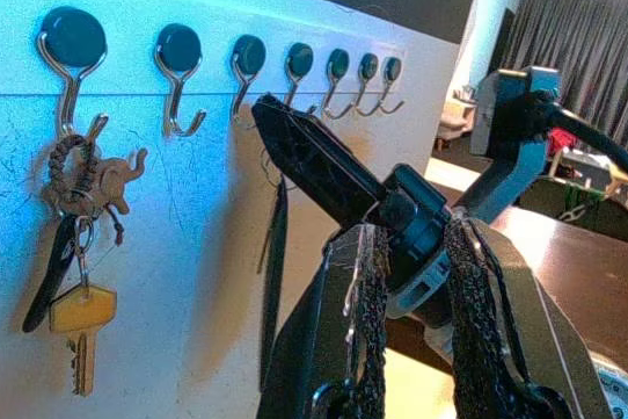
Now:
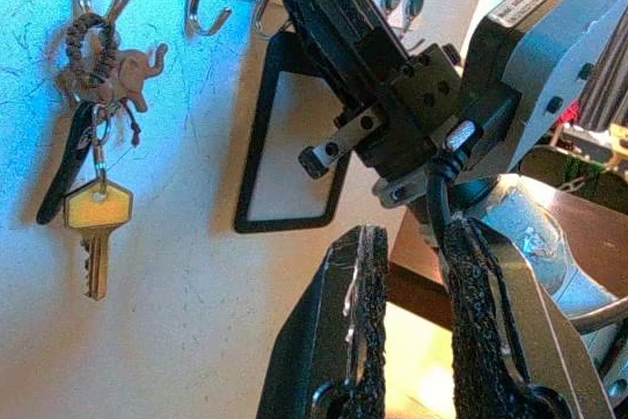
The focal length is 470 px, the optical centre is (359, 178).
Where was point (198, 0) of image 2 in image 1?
[177, 104]
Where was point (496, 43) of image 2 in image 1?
moved
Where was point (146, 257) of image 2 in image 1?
[135, 343]
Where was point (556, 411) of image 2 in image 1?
on the gripper
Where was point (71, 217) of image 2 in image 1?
[56, 322]
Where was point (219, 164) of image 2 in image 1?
[205, 245]
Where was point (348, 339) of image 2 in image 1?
on the gripper
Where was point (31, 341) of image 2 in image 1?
out of view
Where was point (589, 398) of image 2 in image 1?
on the gripper
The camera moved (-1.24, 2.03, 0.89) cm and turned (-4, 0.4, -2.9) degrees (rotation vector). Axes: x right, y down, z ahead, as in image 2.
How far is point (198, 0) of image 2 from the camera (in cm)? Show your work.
Same point in image 1: (177, 104)
Lens distortion: small
With the camera's turn undone = (177, 104) rotated by (4, -0.4, 2.9) degrees = (175, 60)
Disparity in y = 60 - 0 = 60 px
Pixels from centre = 60 - 178 = -118 px
Depth = (focal length * move down - pixels from centre * move ahead) / disparity = (470 * 2.03 - (-118) * 0.89) / 60 = (954.1 - (-105.02)) / 60 = 1059.12 / 60 = 17.7 cm
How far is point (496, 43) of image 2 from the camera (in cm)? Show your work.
Same point in image 1: it moved, so can't triangulate
Depth ~ 13.6 cm
